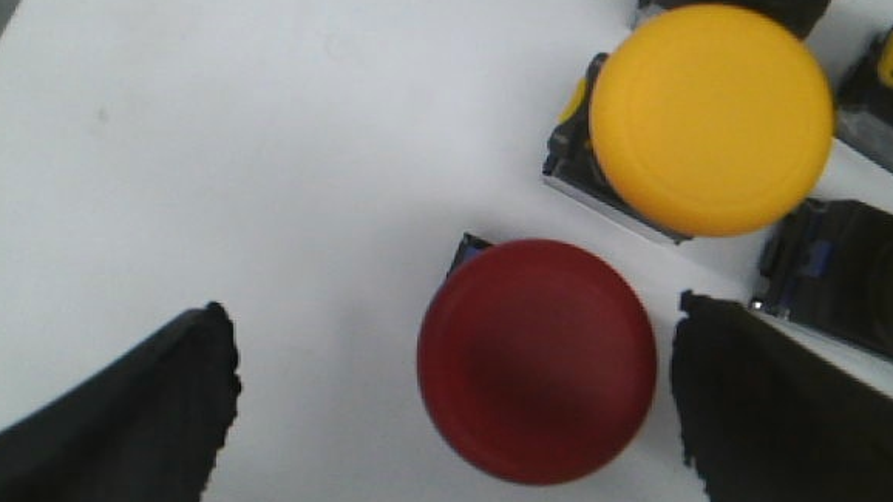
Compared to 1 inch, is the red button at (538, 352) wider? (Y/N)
Y
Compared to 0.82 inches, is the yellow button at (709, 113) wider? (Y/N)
Y
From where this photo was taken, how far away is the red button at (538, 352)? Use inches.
5 inches
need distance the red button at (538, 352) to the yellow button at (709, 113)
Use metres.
0.05 metres
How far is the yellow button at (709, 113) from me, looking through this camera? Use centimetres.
12 centimetres
